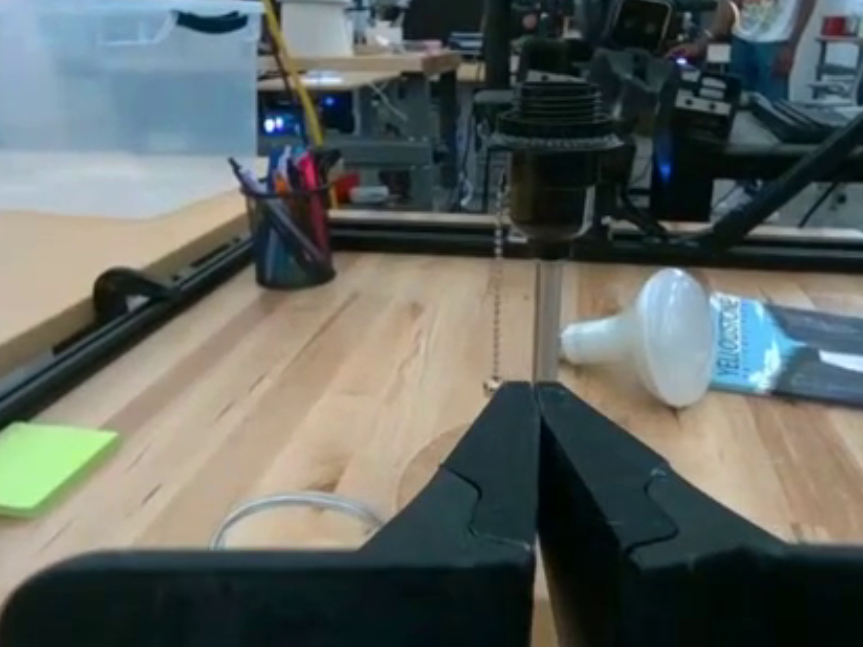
Operator: The pen cup at pixel [290, 216] is how far from the camera, in centimeters? Roughly is fine.
Robot: 65 cm.
Operator: I'm about to grab the pen cup at pixel [290, 216]. How wide is it, in centimeters? Roughly is fine.
Robot: Probably around 7 cm.
